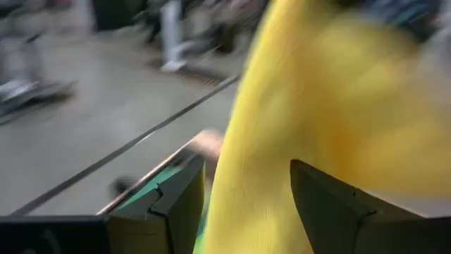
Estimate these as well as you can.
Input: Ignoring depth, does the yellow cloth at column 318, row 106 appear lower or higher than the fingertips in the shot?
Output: The yellow cloth at column 318, row 106 is higher in the shot.
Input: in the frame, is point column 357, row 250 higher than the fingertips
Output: No.
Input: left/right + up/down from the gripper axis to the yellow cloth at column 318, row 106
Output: Go 1 in right and 1 in up.
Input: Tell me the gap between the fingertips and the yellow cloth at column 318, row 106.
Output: I'd put it at 2 in.
